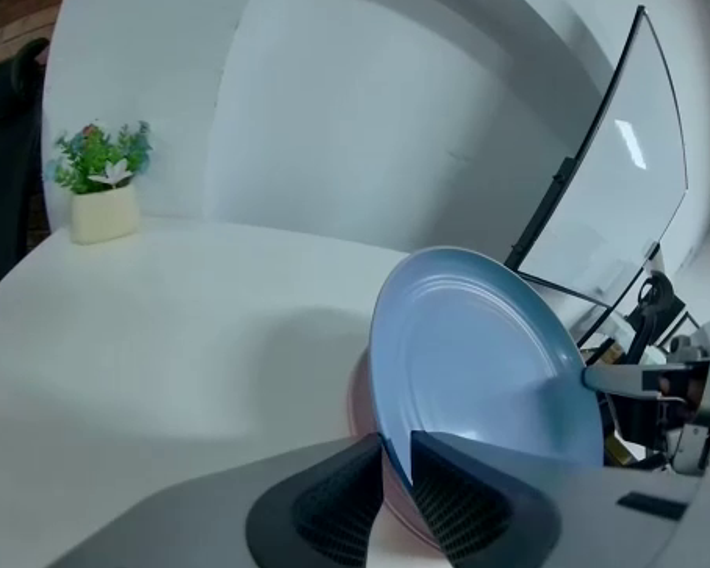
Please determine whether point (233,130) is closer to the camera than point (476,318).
No
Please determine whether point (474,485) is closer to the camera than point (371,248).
Yes
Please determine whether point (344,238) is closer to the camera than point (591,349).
Yes
